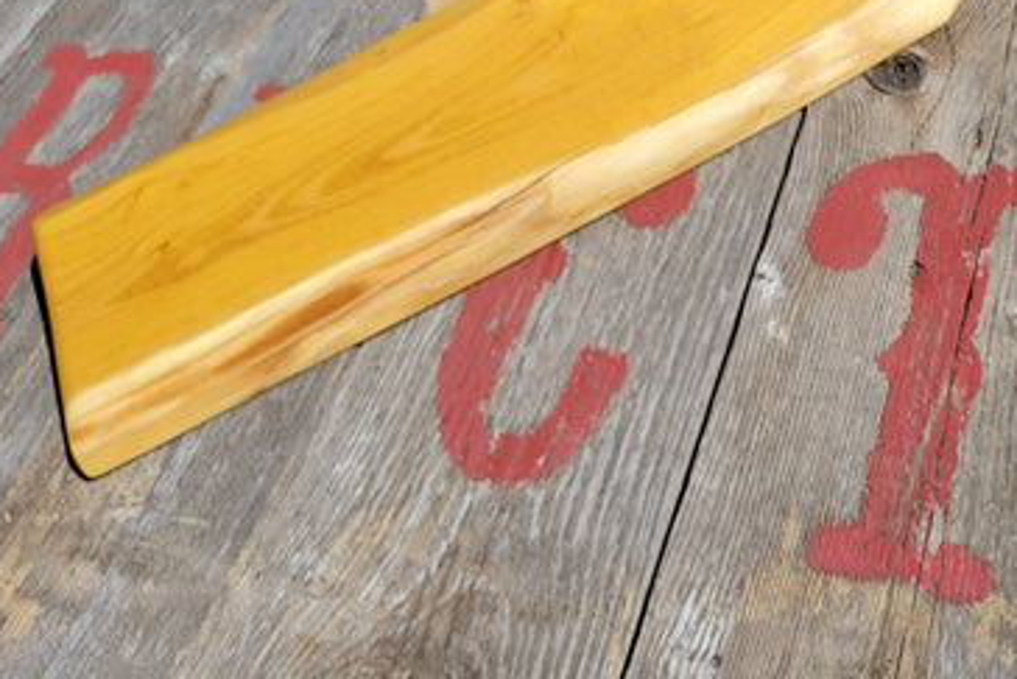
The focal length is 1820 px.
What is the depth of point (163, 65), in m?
0.87
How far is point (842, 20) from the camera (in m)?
0.81
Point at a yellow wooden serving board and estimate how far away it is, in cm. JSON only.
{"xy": [571, 88], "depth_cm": 80.5}
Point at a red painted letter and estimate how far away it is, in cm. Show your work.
Pixel: (942, 350)
Opposite edges: (887, 574), (982, 177)
Span in the image = √((982 - 887)² + (574 - 177)²) = 408 px
Actual span ≈ 16.5 cm
Depth = focal length × actual span / span in the image = 1820 × 16.5 / 408 = 73.6 cm
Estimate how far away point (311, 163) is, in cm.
79.0
